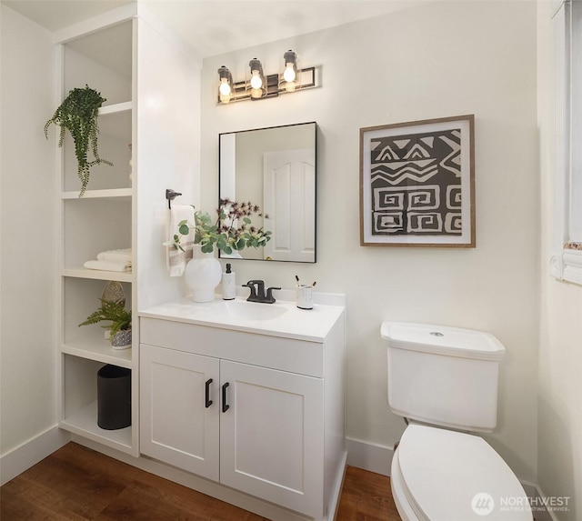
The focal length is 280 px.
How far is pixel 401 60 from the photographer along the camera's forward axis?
4.74ft

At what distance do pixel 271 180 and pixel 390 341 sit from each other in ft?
3.54

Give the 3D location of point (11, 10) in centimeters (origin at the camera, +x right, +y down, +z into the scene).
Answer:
(-141, -126, 143)

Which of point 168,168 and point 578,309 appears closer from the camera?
point 578,309

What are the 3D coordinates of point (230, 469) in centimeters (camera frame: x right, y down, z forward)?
(-27, 92, 125)

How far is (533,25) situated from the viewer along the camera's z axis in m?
1.26

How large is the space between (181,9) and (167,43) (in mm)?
196

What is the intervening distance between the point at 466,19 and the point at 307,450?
6.71 feet

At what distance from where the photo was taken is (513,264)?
1.29 metres

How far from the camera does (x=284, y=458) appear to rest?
1.15 metres

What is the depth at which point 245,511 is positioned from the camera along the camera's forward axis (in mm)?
1291

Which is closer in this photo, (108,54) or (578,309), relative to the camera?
(578,309)

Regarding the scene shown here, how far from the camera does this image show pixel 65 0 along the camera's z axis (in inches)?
54.4

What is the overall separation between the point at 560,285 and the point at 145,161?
75.4 inches

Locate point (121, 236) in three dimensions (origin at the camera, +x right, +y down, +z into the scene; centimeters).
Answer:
(-119, -17, 199)

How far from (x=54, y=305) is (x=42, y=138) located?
0.94m

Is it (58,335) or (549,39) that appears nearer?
(549,39)

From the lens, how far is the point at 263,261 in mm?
1735

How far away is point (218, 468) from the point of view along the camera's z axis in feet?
4.18

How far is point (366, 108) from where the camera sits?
59.1 inches

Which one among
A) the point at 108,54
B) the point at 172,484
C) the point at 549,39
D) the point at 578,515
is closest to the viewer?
the point at 578,515

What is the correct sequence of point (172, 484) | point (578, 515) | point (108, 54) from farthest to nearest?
point (108, 54) → point (172, 484) → point (578, 515)

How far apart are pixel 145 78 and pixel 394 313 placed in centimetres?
176
